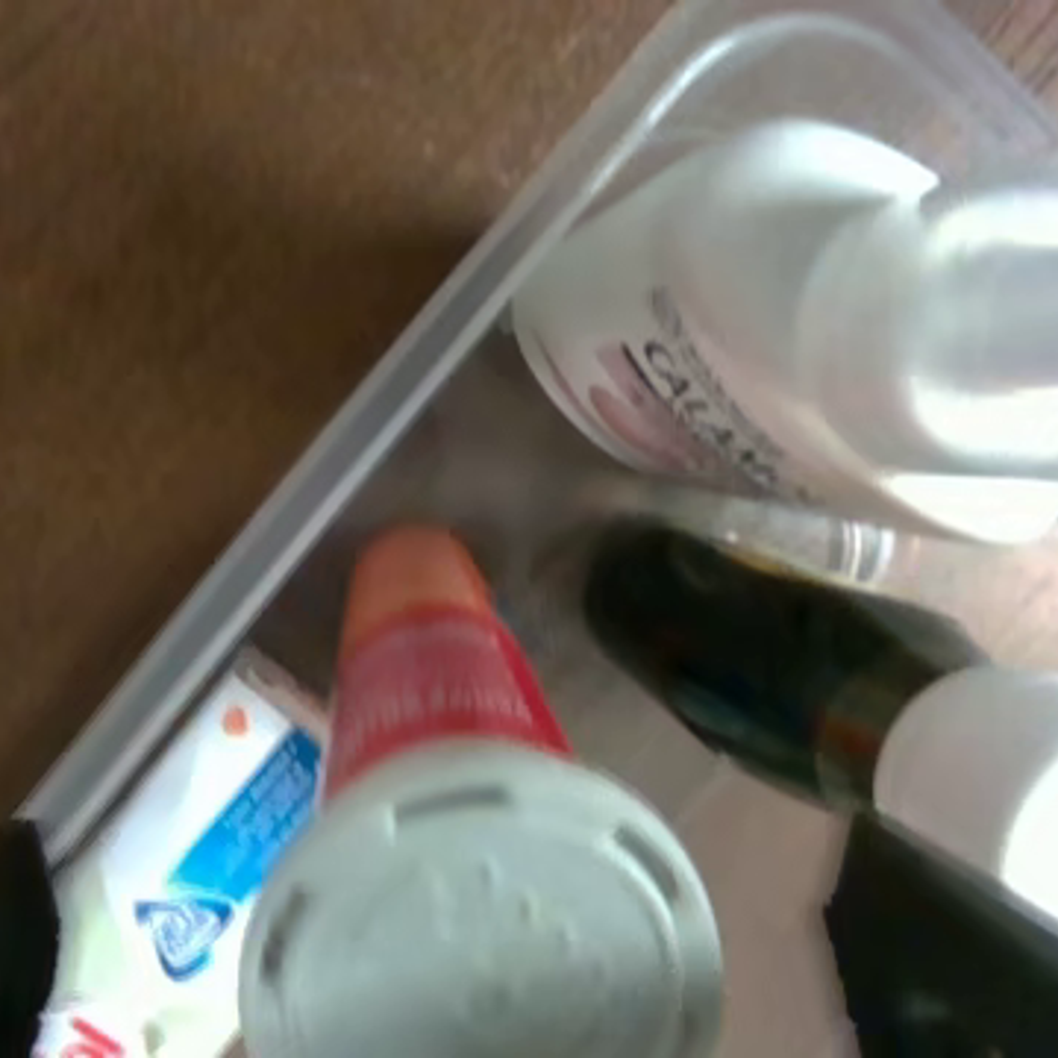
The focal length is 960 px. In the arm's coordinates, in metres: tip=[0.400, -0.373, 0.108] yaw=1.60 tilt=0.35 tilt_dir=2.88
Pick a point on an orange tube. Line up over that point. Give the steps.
Orange tube: at (427, 653)
Where the gripper would land: (443, 867)
Offset right in the picture ≈ -0.001 m
Offset up in the picture ≈ 0.020 m
Picture right, in the arm's axes = (cos(yaw), sin(yaw)) = (cos(1.60), sin(1.60)) = (-0.029, 1.000)
Picture up, in the arm's axes = (-sin(yaw), cos(yaw)) = (-1.000, -0.029)
Move = offset right × picture right + offset up × picture up = -0.001 × (-0.029, 1.000) + 0.020 × (-1.000, -0.029) = (-0.020, -0.002) m
New position = tip + move = (0.400, -0.373) + (-0.020, -0.002) = (0.380, -0.375) m
Length of the move = √((-0.020)² + (-0.002)²) = 0.02010 m
Lined up before moving (within 0.02 m)? 0.02010 ≥ 0.02, so no
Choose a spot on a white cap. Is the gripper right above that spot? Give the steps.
White cap: at (1038, 792)
Where the gripper would land: (443, 867)
Offset right in the picture ≈ 0.061 m
Offset up in the picture ≈ 0.008 m
Picture right, in the arm's axes = (cos(yaw), sin(yaw)) = (cos(1.60), sin(1.60)) = (-0.029, 1.000)
Picture up, in the arm's axes = (-sin(yaw), cos(yaw)) = (-1.000, -0.029)
Move = offset right × picture right + offset up × picture up = 0.061 × (-0.029, 1.000) + 0.008 × (-1.000, -0.029) = (-0.010, 0.061) m
New position = tip + move = (0.400, -0.373) + (-0.010, 0.061) = (0.390, -0.312) m
Length of the move = √((-0.010)² + 0.061²) = 0.062 m
Lined up (within 0.02 m)? 0.062 ≥ 0.02, so no
